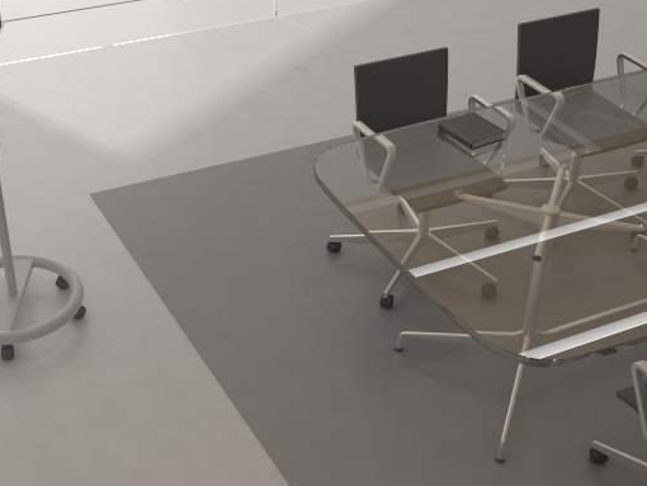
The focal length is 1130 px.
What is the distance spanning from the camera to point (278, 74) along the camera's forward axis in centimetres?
614

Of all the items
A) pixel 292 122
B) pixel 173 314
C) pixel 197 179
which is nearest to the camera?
pixel 173 314

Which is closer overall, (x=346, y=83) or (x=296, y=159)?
(x=296, y=159)

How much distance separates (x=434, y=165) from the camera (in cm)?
386

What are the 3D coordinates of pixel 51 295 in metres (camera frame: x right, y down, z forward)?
(-1.07, 0.20, 4.39)

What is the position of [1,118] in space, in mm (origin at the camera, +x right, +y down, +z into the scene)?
(-1603, -618, 5610)

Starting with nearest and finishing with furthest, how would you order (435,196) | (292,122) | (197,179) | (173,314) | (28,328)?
1. (435,196)
2. (28,328)
3. (173,314)
4. (197,179)
5. (292,122)

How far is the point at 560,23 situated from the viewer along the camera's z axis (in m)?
4.82

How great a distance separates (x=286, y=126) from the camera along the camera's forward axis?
18.5 feet

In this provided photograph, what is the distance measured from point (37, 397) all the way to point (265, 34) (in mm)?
3284

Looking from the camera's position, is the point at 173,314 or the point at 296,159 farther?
the point at 296,159

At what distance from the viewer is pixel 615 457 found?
362 cm

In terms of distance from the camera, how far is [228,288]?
14.6 feet

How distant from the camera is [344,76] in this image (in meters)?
6.14

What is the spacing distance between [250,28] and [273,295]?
267 centimetres

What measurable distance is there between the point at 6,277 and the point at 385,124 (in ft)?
5.16

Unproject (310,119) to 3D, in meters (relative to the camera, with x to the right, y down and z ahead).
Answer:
(-0.07, -0.62, 5.70)

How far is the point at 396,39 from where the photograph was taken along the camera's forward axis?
658cm

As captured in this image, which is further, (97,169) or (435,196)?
(97,169)

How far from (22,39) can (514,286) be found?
379 centimetres

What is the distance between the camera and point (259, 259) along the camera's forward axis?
463 cm

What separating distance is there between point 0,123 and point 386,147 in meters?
2.44

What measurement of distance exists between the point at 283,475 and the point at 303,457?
4.2 inches
